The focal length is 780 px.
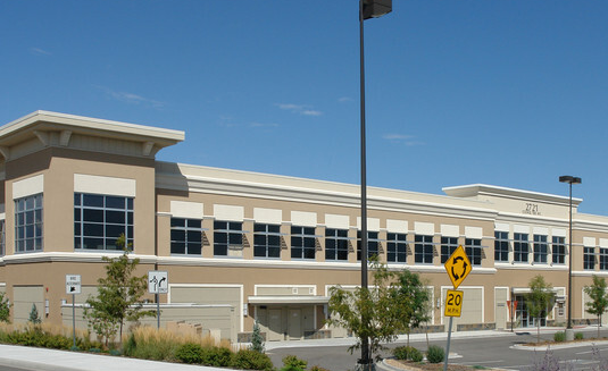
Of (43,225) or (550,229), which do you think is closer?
(43,225)

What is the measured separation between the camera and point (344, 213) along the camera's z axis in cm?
4991

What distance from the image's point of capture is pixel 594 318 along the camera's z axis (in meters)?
67.7

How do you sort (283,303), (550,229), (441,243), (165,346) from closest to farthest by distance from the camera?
(165,346), (283,303), (441,243), (550,229)

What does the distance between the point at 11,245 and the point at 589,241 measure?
1943 inches

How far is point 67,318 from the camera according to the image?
123 ft

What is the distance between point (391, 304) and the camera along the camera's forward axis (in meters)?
23.1

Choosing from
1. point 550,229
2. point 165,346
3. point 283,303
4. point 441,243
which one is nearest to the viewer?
point 165,346

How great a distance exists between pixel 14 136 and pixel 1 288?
28.3ft

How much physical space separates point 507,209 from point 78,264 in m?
37.4

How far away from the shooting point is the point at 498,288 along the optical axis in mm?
59499

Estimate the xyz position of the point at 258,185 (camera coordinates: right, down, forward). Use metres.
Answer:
(-2.59, 0.03, 45.86)

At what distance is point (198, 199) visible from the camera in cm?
4369

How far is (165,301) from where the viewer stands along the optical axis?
40.8 meters

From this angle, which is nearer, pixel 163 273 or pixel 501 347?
pixel 163 273

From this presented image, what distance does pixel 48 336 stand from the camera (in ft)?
106

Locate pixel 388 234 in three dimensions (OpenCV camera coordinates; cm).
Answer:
(565, 328, 5195)

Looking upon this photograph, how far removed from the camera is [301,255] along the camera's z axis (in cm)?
4758

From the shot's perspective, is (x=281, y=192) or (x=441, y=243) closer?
(x=281, y=192)

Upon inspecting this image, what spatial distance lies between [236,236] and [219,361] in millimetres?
21187

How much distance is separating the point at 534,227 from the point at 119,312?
4281 cm

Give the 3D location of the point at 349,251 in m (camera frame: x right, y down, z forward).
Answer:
(2.94, 4.25, 49.94)

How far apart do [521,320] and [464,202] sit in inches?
473
